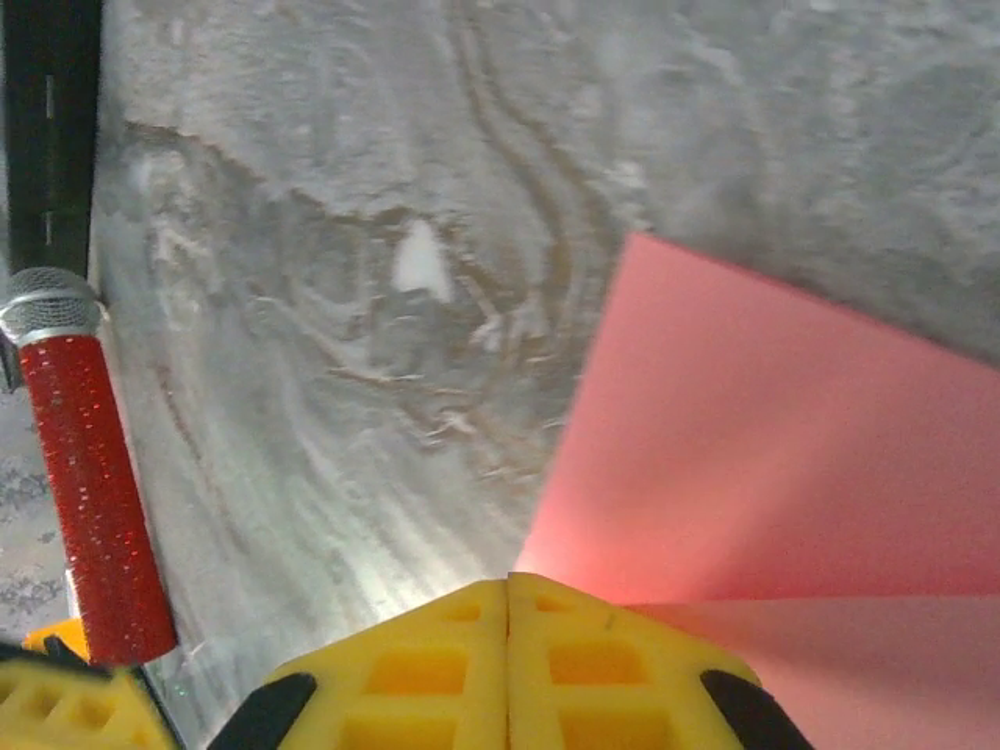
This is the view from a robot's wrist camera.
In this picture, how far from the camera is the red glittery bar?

31.9 cm.

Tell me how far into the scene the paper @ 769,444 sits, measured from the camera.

8.6 cm.

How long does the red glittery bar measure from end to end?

18.4 cm.

